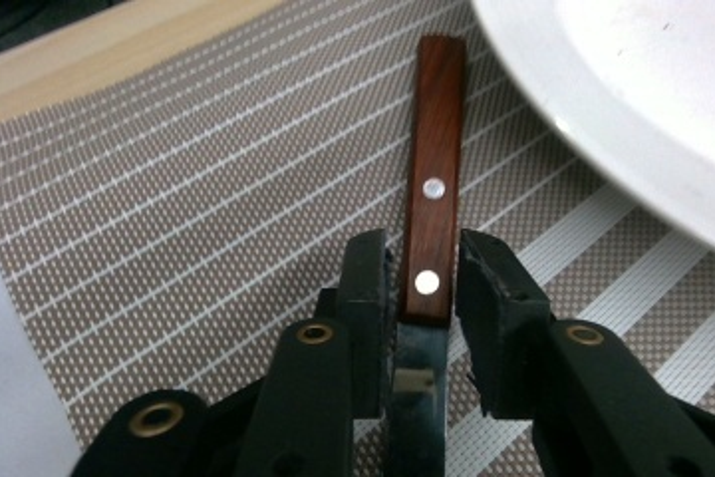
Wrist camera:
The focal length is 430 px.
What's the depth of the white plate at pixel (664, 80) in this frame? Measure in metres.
That's 0.14 m.
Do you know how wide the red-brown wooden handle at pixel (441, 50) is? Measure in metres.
Best guess: 0.01 m.
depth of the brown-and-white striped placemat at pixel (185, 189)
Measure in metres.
It's roughly 0.13 m from the lens.
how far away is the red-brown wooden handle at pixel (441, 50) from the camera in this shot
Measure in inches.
Roughly 5 in from the viewpoint.
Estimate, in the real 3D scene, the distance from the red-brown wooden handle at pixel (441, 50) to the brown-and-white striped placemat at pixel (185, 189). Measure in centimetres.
The distance is about 9 cm.
